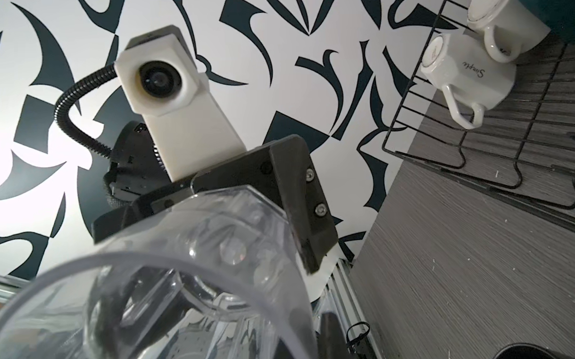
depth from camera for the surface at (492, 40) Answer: Approximately 37.8 centimeters.
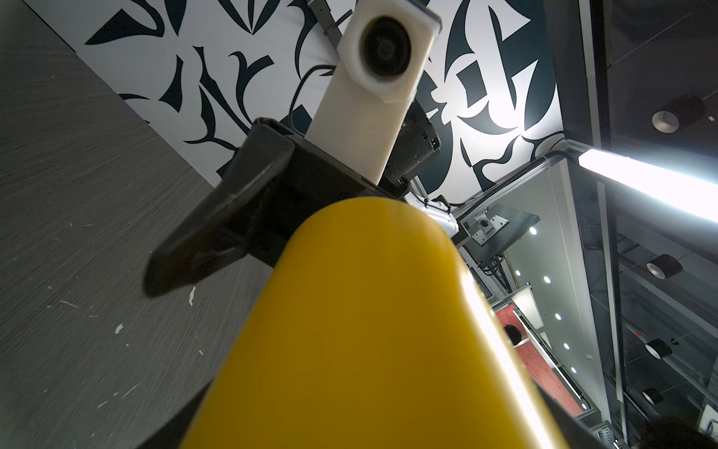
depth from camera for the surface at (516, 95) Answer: Approximately 69.7 centimeters.
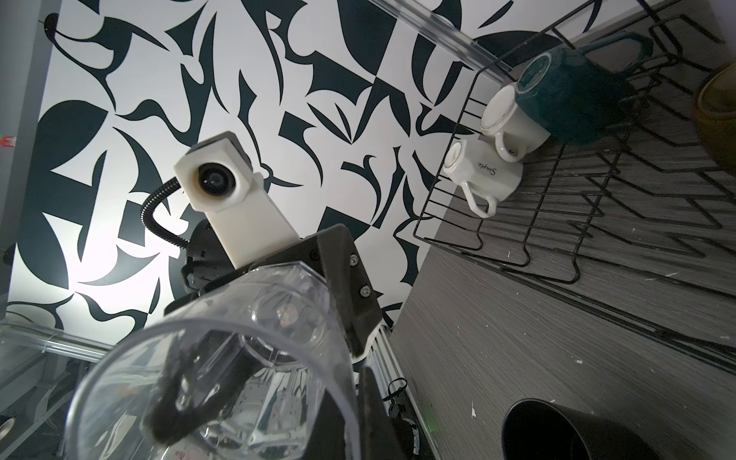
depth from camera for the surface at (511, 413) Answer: Approximately 25.8 centimeters.
